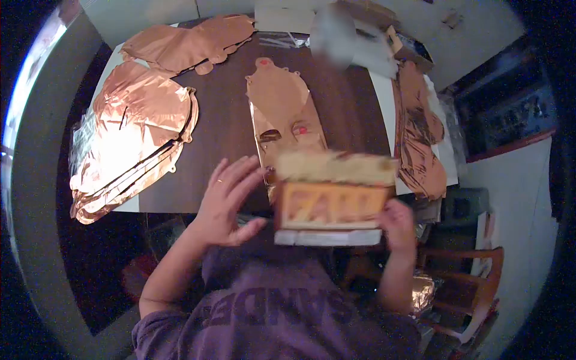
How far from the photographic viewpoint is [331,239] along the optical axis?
29.0cm

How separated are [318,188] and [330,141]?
0.405 ft

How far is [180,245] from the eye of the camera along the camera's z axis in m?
0.246

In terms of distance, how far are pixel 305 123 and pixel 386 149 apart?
206 mm

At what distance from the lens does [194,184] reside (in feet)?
1.014

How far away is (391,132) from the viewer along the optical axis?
38.9 cm

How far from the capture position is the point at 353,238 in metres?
0.291

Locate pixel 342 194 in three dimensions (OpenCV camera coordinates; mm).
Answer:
(93, 32, 281)

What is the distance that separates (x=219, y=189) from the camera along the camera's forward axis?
0.259m

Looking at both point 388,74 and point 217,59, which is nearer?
point 217,59

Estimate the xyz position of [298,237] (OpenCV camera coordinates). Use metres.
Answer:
(0.023, 0.104, 0.290)

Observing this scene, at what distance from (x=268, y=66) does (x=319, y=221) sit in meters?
0.340

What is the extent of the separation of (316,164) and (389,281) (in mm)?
310

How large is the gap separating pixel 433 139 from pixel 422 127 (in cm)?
6.3

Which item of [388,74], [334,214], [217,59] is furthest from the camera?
[388,74]

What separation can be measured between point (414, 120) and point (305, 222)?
1.372 feet

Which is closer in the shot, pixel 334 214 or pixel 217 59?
pixel 334 214

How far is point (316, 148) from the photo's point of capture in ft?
1.105

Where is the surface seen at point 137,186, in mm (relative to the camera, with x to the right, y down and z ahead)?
(-297, 25, 287)

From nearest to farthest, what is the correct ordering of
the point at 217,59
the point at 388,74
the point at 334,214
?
the point at 334,214
the point at 217,59
the point at 388,74

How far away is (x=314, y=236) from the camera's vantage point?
29.0 centimetres

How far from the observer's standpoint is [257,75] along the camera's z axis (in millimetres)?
357
